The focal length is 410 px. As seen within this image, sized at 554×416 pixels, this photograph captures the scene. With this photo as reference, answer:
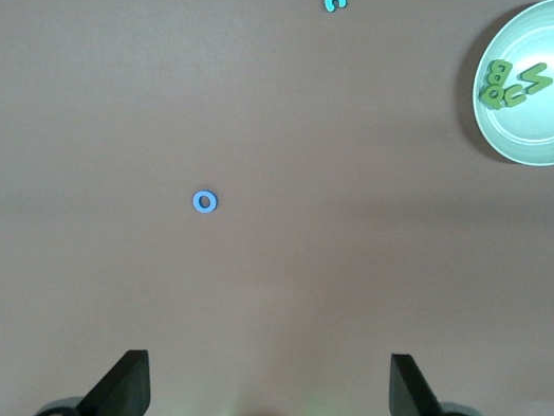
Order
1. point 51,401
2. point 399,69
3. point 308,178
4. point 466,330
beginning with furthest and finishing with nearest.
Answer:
point 51,401 → point 466,330 → point 308,178 → point 399,69

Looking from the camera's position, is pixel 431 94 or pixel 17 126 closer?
pixel 431 94

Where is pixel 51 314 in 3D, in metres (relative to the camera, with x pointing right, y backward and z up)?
(-0.362, -0.668, -0.172)

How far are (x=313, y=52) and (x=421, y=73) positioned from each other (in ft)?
0.462

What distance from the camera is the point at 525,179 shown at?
1.795 ft

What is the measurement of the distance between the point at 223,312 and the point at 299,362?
15.0 cm

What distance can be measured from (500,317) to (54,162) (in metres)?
0.699

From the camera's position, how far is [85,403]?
0.118 m

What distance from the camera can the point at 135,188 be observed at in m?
0.594

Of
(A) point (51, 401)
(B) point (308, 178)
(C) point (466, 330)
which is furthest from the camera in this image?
(A) point (51, 401)

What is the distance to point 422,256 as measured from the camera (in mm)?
592

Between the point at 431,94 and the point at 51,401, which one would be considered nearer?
the point at 431,94

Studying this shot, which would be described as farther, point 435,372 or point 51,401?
point 51,401

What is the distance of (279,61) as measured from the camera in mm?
530

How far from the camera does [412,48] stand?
1.678ft

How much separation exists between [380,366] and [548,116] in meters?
0.441

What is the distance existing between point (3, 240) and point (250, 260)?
375 millimetres

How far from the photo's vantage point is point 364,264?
60.2cm

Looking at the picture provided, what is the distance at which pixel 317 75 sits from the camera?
53.0cm

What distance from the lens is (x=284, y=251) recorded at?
23.80 inches

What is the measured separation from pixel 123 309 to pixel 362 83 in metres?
0.495

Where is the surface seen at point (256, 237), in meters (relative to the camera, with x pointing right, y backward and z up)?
(-0.029, -0.602, -0.044)

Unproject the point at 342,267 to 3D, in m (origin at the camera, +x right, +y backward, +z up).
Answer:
(0.097, -0.605, -0.088)
